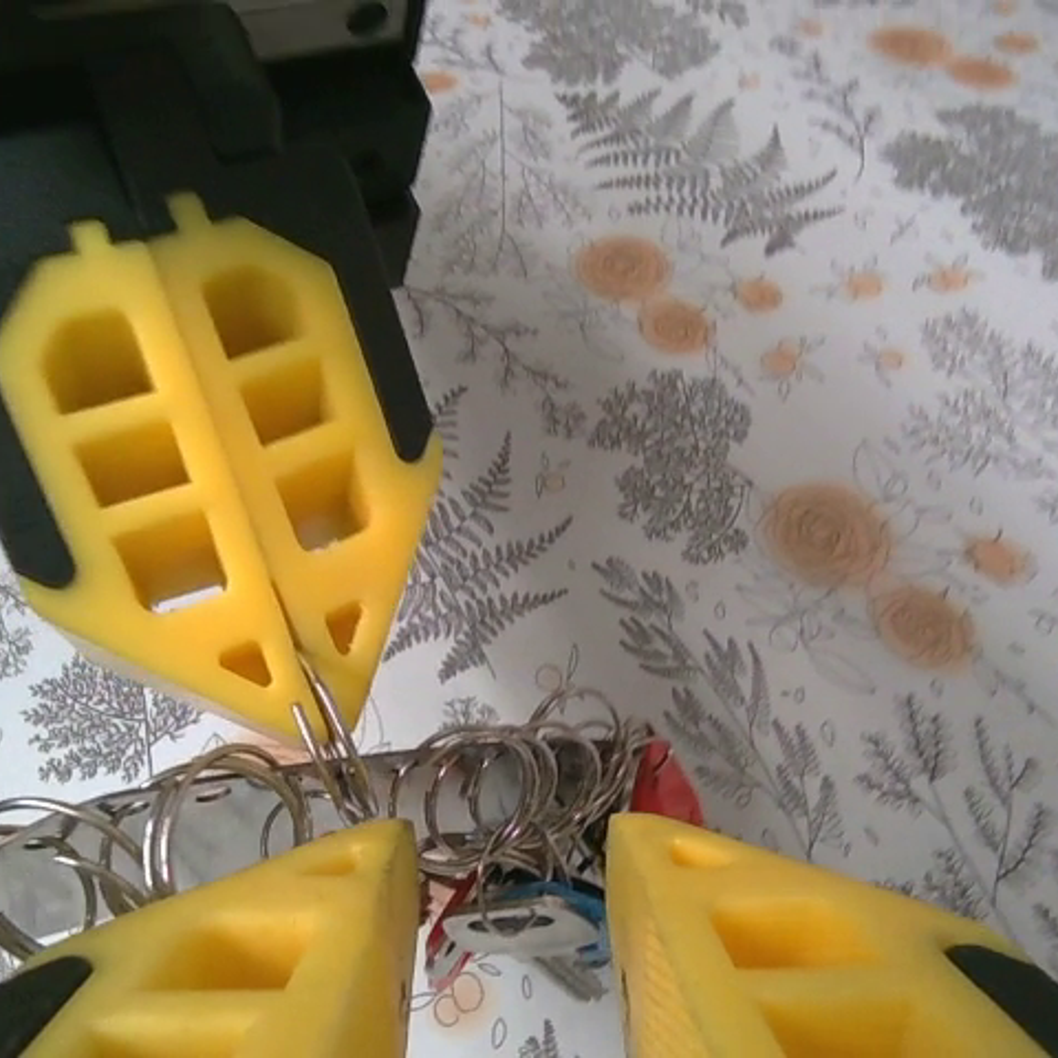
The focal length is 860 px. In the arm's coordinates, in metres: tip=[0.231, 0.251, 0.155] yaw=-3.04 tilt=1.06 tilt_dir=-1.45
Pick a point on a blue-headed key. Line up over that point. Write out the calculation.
Blue-headed key: at (589, 909)
Going straight down, the gripper lands at: (523, 956)
Offset right in the picture ≈ 0.012 m
Offset up in the picture ≈ 0.006 m
Picture right, in the arm's axes = (cos(yaw), sin(yaw)) = (cos(-3.04), sin(-3.04)) = (-0.995, -0.101)
Picture up, in the arm's axes = (-sin(yaw), cos(yaw)) = (0.101, -0.995)
Move = offset right × picture right + offset up × picture up = 0.012 × (-0.995, -0.101) + 0.006 × (0.101, -0.995) = (-0.011, -0.007) m
Goal = tip + move = (0.231, 0.251) + (-0.011, -0.007) = (0.220, 0.244) m
Distance to move = √((-0.011)² + (-0.007)²) = 0.013 m
Lined up to begin with (within 0.02 m)? 0.013 < 0.02, so yes
